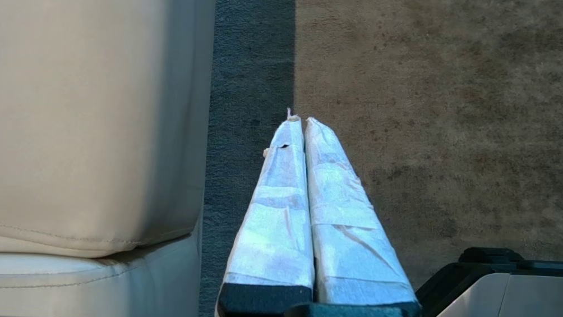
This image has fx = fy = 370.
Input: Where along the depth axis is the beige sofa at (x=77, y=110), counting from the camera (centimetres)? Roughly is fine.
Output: Its depth is about 24 cm.
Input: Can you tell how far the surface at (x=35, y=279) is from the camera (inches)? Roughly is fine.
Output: Roughly 9 in.
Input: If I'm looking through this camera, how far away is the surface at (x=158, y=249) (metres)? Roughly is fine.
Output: Looks like 0.33 m.
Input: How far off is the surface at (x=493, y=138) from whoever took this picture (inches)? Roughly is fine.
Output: The depth is 27 in.
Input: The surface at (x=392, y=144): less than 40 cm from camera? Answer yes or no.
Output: no
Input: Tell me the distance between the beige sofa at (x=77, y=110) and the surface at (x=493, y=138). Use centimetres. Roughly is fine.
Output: Looks like 69 cm.
